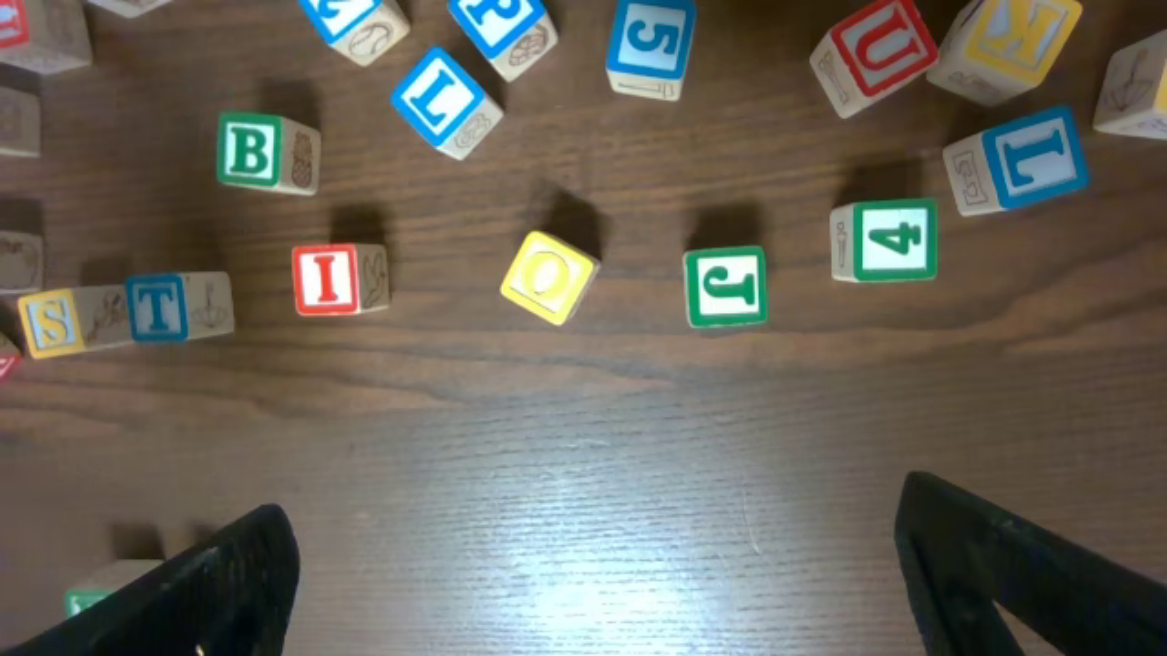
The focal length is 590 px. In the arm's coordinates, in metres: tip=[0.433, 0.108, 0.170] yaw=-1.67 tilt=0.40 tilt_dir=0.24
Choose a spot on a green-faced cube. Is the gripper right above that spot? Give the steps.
Green-faced cube: at (885, 235)
Going straight down, the gripper lands at: (633, 382)
Error right in the image ≈ 0.094 m
Error up in the image ≈ 0.063 m
Image right, in the arm's axes = (cos(yaw), sin(yaw)) = (cos(-1.67), sin(-1.67)) = (-0.099, -0.995)
Image up, in the arm's axes = (-sin(yaw), cos(yaw)) = (0.995, -0.099)
Move = error right * image right + error up * image up = 0.094 * (-0.099, -0.995) + 0.063 * (0.995, -0.099) = (0.053, -0.100) m
Goal = tip + move = (0.433, 0.108) + (0.053, -0.100) = (0.486, 0.008) m
Length of the move = sqrt(0.053^2 + (-0.100)^2) = 0.113 m
Lined up (within 0.02 m)? 0.113 >= 0.02, so no
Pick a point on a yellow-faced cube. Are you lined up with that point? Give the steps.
Yellow-faced cube: at (553, 270)
Going straight down, the gripper lands at: (633, 382)
Error right in the image ≈ -0.031 m
Error up in the image ≈ 0.049 m
Image right, in the arm's axes = (cos(yaw), sin(yaw)) = (cos(-1.67), sin(-1.67)) = (-0.099, -0.995)
Image up, in the arm's axes = (-sin(yaw), cos(yaw)) = (0.995, -0.099)
Move = error right * image right + error up * image up = -0.031 * (-0.099, -0.995) + 0.049 * (0.995, -0.099) = (0.052, 0.026) m
Goal = tip + move = (0.433, 0.108) + (0.052, 0.026) = (0.485, 0.134) m
Length of the move = sqrt(0.052^2 + 0.026^2) = 0.058 m
Lined up (within 0.02 m)? 0.058 >= 0.02, so no
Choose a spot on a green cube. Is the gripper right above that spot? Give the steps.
Green cube: at (268, 148)
Going straight down, the gripper lands at: (633, 382)
Error right in the image ≈ -0.153 m
Error up in the image ≈ 0.101 m
Image right, in the arm's axes = (cos(yaw), sin(yaw)) = (cos(-1.67), sin(-1.67)) = (-0.099, -0.995)
Image up, in the arm's axes = (-sin(yaw), cos(yaw)) = (0.995, -0.099)
Move = error right * image right + error up * image up = -0.153 * (-0.099, -0.995) + 0.101 * (0.995, -0.099) = (0.116, 0.142) m
Goal = tip + move = (0.433, 0.108) + (0.116, 0.142) = (0.549, 0.250) m
Length of the move = sqrt(0.116^2 + 0.142^2) = 0.183 m
Lined up (within 0.02 m)? 0.183 >= 0.02, so no
